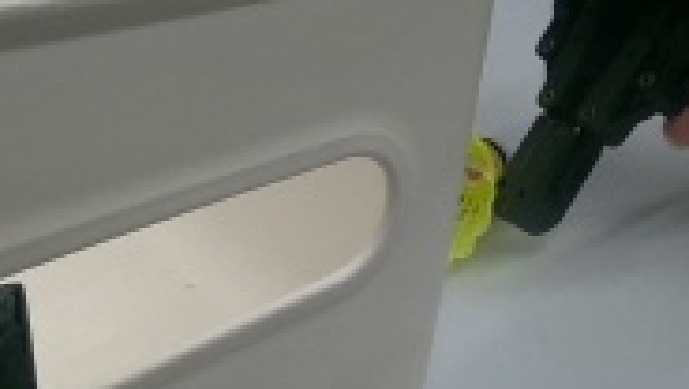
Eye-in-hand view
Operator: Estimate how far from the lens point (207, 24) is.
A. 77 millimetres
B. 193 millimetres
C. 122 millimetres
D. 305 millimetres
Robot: C.
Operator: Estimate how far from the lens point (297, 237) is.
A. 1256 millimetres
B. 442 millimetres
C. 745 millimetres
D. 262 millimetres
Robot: D.
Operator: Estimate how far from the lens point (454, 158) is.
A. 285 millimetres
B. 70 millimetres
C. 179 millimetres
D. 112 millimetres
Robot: C.
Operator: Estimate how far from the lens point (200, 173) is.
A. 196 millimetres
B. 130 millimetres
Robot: B.
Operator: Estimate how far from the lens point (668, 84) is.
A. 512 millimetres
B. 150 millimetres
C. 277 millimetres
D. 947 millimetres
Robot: C.
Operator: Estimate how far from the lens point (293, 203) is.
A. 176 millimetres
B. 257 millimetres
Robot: B.
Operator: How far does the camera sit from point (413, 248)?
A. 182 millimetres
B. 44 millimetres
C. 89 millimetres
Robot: A.
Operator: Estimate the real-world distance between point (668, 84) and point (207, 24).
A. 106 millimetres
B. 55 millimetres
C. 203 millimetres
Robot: C.
